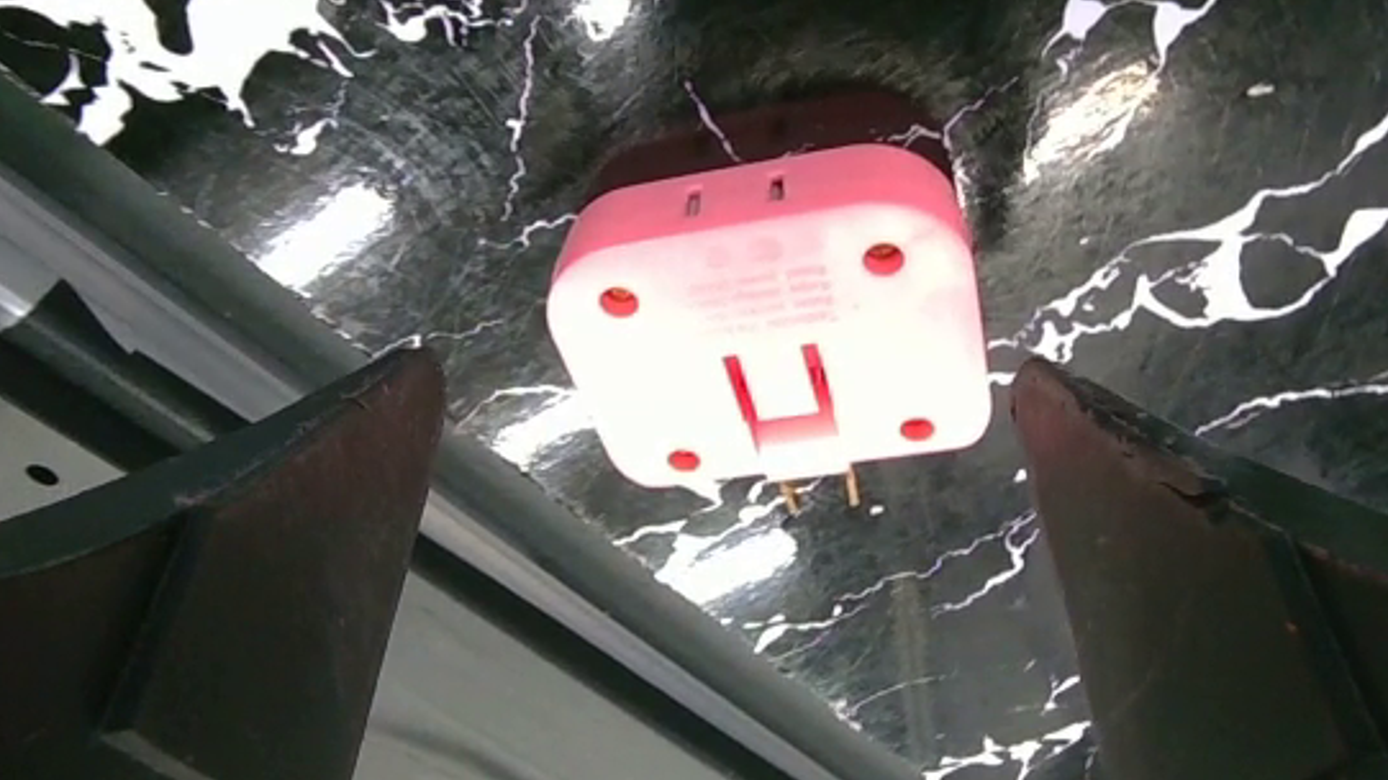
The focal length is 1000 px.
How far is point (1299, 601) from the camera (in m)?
0.075
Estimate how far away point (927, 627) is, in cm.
22.7
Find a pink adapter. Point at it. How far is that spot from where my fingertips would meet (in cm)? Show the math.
Where the fingertips would meet: at (727, 391), depth ≈ 14.9 cm
Pink adapter: at (763, 316), depth ≈ 14.7 cm
Forward = object depth - fingertip depth = 14.7 - 14.9 = -0.2 cm
Right of the fingertips ≈ 0.5 cm
Down from the fingertips ≈ -1.1 cm
Distance = √(forward² + right² + down²) = √((-0.2)² + 0.5² + (-1.1)²) = 1.2 cm
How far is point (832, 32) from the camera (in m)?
0.140
